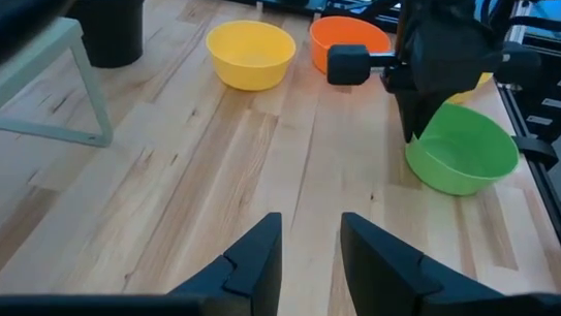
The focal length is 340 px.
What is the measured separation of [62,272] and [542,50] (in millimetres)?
774

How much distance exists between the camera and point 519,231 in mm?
340

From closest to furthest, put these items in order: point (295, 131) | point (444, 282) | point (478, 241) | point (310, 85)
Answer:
point (444, 282) < point (478, 241) < point (295, 131) < point (310, 85)

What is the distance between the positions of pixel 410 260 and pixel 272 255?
0.03 metres

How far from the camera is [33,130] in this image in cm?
36.5

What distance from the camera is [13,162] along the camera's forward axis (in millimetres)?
335

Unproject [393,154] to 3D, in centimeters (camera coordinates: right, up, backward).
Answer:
(13.5, 0.4, -40.1)

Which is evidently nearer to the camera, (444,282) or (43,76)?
(444,282)

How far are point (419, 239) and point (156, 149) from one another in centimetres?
29.0

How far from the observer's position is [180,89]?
0.44m

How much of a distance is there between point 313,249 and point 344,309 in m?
0.06

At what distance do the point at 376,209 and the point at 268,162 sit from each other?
0.13m

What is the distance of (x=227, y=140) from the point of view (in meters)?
0.39

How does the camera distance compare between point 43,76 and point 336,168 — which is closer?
point 336,168

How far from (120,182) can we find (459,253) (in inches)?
13.35

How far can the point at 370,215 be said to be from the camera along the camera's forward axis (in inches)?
13.22

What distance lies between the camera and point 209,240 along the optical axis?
0.30 m

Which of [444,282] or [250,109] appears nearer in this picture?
[444,282]

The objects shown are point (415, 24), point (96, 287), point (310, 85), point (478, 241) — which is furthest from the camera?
point (310, 85)

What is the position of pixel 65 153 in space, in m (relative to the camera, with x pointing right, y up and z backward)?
(-0.225, 0.005, -0.351)

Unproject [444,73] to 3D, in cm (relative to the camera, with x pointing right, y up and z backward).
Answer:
(12.8, 6.5, -26.1)

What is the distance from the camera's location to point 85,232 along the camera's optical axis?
0.29 meters

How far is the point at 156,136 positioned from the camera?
1.250 ft
